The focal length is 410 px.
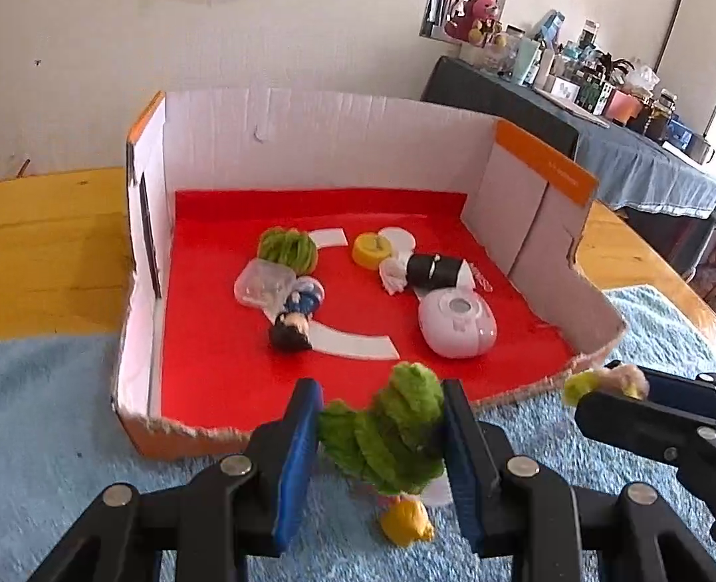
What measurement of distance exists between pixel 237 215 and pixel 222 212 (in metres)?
0.012

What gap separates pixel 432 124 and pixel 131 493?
0.320 meters

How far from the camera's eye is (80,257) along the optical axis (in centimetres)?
26.1

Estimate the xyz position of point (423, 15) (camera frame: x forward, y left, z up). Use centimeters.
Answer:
(108.8, -20.0, 88.9)

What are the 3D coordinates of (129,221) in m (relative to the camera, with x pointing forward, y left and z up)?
(0.175, 0.112, 0.034)

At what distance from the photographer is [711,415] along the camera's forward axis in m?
0.106

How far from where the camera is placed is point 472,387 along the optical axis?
22.0 cm

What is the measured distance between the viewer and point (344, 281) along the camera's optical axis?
0.282 metres

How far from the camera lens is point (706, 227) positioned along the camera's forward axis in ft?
4.051

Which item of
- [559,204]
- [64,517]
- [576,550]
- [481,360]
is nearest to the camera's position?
[576,550]

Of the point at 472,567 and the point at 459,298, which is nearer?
the point at 472,567

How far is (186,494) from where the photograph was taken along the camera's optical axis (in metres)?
0.068

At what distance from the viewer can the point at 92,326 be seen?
21.8 cm

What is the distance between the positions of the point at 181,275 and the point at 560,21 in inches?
62.69

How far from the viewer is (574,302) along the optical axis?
25.5 centimetres

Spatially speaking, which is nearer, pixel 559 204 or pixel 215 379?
pixel 215 379

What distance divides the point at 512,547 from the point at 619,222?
1.903ft

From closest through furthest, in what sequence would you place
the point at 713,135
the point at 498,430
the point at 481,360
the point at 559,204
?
1. the point at 498,430
2. the point at 481,360
3. the point at 559,204
4. the point at 713,135

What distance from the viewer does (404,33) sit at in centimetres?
112.0

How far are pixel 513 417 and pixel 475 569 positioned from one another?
94 mm

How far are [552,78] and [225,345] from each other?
131.5 cm

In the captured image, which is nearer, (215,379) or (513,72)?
(215,379)

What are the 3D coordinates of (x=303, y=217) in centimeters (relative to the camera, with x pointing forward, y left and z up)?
(32.9, 4.5, 6.0)
